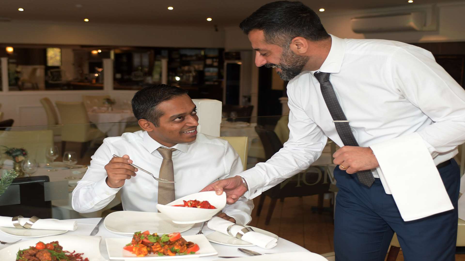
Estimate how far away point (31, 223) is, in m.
1.395
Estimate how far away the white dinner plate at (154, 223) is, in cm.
147.4
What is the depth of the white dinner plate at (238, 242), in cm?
132.3
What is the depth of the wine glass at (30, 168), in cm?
272.3
